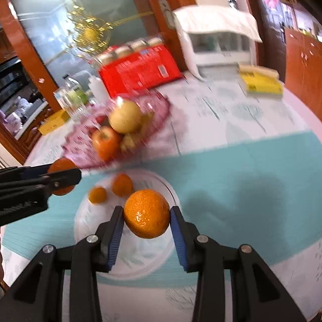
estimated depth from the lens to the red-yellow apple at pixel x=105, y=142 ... 272 mm
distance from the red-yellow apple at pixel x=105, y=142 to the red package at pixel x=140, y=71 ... 358 mm
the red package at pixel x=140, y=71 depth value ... 476 mm
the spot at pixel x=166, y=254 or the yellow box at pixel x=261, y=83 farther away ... The yellow box at pixel x=261, y=83
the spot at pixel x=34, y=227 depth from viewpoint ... 257 mm
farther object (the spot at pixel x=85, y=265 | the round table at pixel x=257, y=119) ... The round table at pixel x=257, y=119
